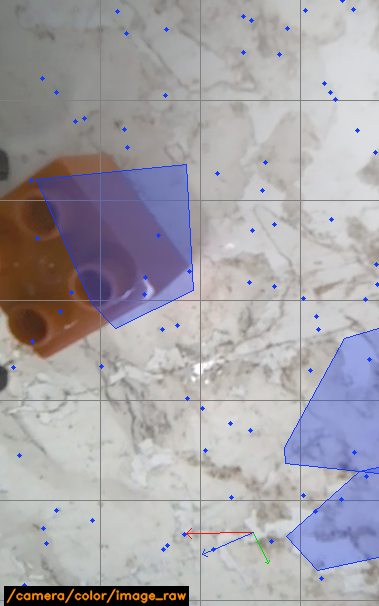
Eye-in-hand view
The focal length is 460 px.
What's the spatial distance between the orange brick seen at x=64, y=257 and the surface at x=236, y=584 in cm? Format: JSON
{"value_cm": 10.7}
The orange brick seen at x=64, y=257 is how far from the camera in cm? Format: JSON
{"value_cm": 9.5}
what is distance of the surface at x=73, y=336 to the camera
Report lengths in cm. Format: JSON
{"value_cm": 10.2}
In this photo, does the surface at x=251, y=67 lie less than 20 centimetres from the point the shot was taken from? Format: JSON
{"value": true}
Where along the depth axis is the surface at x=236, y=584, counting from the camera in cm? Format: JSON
{"value_cm": 14.0}
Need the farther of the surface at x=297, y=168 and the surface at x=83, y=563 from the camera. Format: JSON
{"value": "surface at x=83, y=563"}
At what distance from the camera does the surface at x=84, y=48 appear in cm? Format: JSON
{"value_cm": 9.8}
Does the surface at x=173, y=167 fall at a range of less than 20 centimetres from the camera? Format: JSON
{"value": true}
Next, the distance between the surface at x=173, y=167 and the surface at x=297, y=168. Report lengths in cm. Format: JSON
{"value_cm": 2.6}
